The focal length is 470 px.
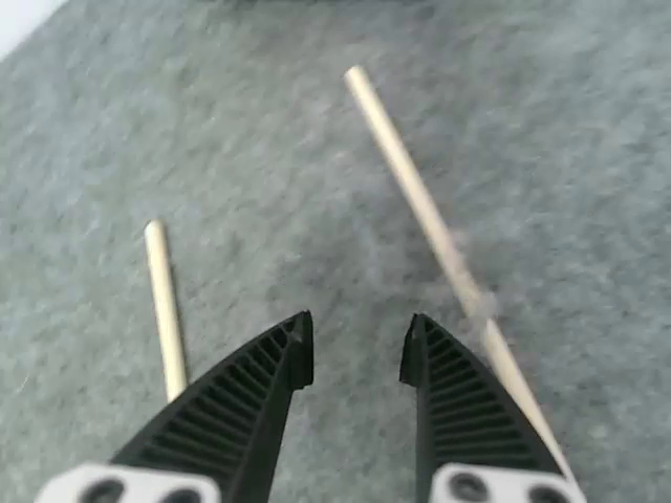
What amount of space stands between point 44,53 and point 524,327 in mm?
241

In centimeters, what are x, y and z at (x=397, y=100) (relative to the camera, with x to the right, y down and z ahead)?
(1.9, -5.5, 17.3)

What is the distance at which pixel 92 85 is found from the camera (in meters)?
0.210

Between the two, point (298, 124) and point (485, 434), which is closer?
point (485, 434)

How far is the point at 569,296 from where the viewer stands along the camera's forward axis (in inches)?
5.63

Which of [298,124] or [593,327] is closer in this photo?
[593,327]

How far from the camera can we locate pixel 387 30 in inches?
7.12

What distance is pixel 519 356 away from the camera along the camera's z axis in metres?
0.142

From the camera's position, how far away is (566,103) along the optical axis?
157 mm

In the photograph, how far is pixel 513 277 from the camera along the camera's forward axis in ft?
0.486

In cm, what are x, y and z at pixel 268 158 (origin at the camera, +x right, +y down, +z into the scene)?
(-2.9, -3.6, 18.0)

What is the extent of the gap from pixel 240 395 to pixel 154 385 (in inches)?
3.40

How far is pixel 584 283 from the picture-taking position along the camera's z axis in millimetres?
143

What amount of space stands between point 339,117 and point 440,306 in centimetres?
7.9

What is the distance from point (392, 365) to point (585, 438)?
0.189ft

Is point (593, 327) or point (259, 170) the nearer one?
point (593, 327)

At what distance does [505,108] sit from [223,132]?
10.6 cm

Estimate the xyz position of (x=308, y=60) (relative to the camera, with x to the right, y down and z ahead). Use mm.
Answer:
(-15, -75, 186)

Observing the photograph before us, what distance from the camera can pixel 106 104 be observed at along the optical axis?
0.676 ft

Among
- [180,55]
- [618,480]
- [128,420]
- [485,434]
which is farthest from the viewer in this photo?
[180,55]

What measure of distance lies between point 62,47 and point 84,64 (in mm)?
18

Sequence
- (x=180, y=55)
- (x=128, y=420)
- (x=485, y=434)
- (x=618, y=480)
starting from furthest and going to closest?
1. (x=180, y=55)
2. (x=128, y=420)
3. (x=618, y=480)
4. (x=485, y=434)

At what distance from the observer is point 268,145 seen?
18.1 cm
